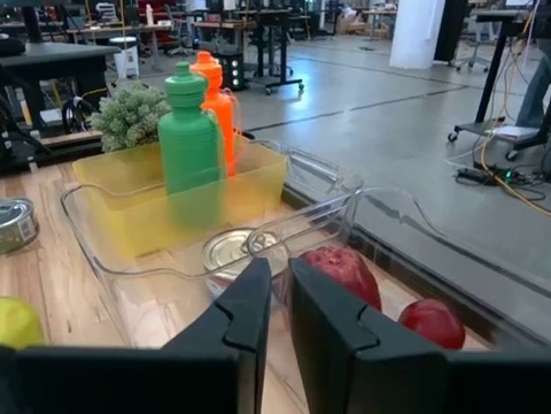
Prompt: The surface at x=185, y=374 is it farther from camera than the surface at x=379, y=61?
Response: Nope.

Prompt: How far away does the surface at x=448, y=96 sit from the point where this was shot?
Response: 4.76 metres.

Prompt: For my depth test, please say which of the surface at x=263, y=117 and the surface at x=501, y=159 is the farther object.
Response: The surface at x=263, y=117.

